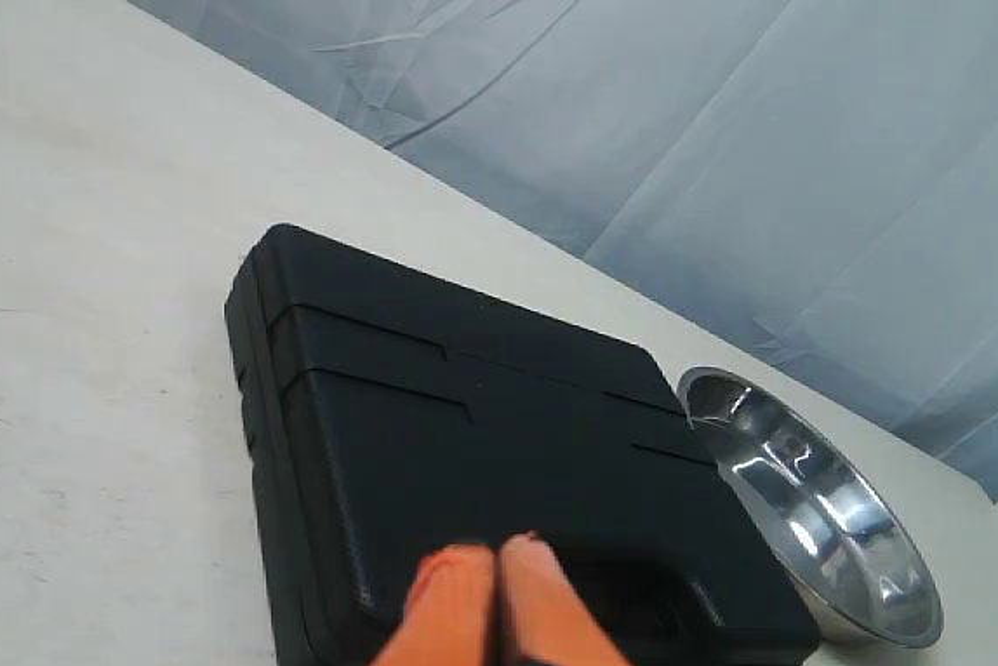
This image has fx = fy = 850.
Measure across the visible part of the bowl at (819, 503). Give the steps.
True size ≈ 23.2 cm
Edge pixels: (727, 371), (908, 648)
Size in the image = √((908 - 727)² + (648 - 371)²) = 331 px
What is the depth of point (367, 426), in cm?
32.7
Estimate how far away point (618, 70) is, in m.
0.744
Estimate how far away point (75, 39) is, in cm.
51.9
